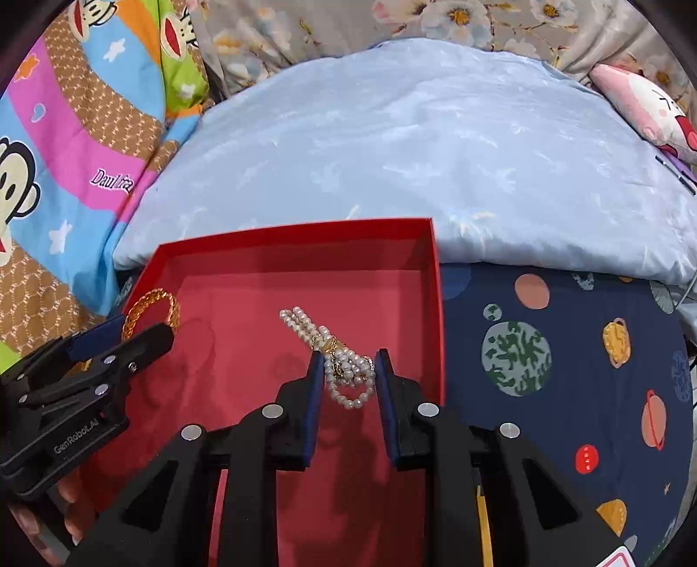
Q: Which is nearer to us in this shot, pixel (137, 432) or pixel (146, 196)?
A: Pixel (137, 432)
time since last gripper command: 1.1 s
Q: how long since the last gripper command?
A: 1.1 s
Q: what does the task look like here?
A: Looks like jewelry is being picked up from or placed into a red box with grippers.
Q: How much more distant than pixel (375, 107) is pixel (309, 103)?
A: Approx. 2.7 inches
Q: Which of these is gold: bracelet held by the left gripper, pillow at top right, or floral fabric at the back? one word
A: Bracelet
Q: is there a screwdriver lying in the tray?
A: No, I don't see a screwdriver in it.
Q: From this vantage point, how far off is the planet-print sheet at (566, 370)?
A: Approx. 5.1 inches
